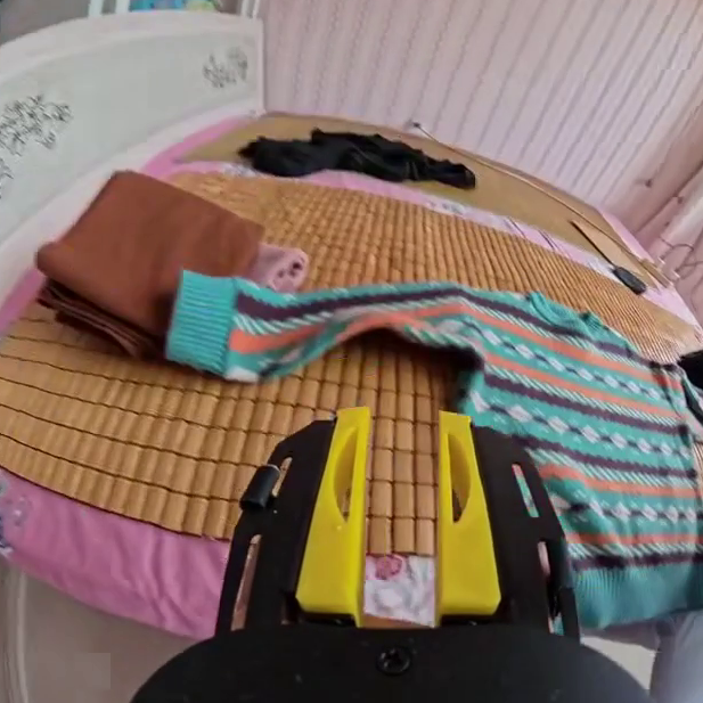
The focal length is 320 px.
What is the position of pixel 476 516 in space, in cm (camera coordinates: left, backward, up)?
(-3.1, -7.0, -4.1)

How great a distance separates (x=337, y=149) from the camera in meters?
0.925

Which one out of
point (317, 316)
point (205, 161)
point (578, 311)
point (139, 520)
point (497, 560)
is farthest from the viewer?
point (205, 161)

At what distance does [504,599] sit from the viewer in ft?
0.162

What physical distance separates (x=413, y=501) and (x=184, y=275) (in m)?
0.365

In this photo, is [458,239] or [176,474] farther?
[458,239]

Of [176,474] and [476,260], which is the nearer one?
[176,474]

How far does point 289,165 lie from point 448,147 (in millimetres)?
1056

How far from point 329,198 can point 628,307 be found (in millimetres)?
915

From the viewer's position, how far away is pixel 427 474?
0.338 meters

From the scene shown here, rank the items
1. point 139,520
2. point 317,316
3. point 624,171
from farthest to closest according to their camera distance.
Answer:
point 624,171 > point 317,316 > point 139,520

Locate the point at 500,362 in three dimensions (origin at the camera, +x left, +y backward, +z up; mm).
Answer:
(-222, -447, -12)

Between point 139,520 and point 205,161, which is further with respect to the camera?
point 205,161

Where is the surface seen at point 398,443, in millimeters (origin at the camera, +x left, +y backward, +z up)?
(-53, -360, -107)

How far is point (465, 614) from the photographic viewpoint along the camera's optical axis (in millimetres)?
49

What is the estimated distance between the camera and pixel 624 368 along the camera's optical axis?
0.517m

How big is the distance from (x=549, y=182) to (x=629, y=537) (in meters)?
1.988

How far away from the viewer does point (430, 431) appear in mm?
376

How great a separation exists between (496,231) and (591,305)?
1.100ft

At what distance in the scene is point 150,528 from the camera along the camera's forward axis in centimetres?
27.3

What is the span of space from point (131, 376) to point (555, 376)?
0.635 meters

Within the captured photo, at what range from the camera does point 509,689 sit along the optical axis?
0.028m

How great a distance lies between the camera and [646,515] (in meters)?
0.306
